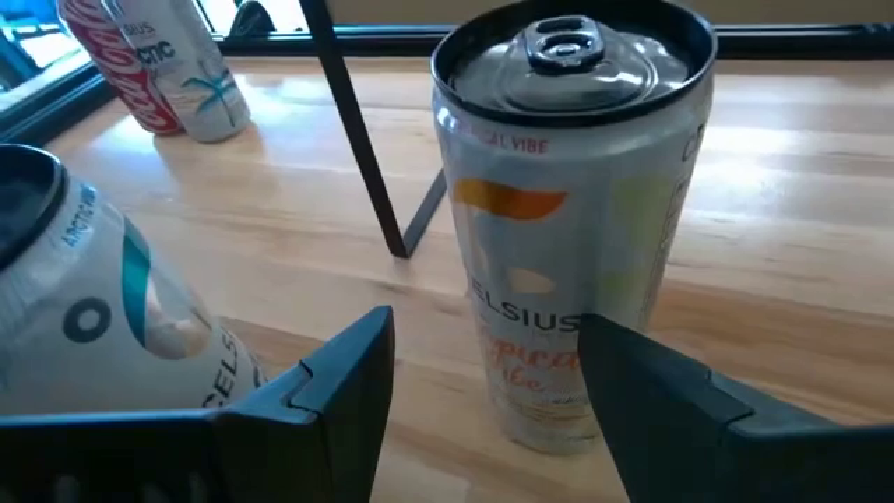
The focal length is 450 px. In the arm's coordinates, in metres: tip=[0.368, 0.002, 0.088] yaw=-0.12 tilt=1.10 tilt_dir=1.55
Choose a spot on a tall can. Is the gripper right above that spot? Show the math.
Tall can: pixel (572, 225)
Going straight down, the gripper lands at: (529, 461)
Gap right in the image ≈ 0.019 m
Gap up in the image ≈ 0.005 m
Image right, in the arm's axes = (cos(yaw), sin(yaw)) = (cos(-0.12), sin(-0.12)) = (0.993, -0.120)
Image up, in the arm's axes = (-sin(yaw), cos(yaw)) = (0.120, 0.993)
Move = gap right · image right + gap up · image up = 0.019 · (0.993, -0.120) + 0.005 · (0.120, 0.993) = (0.019, 0.003) m
Target = tip + move = (0.368, 0.002) + (0.019, 0.003) = (0.387, 0.005) m
Distance to move = √(0.019² + 0.003²) = 0.019 m
Lined up (within 0.02 m)? 0.019 < 0.02, so yes
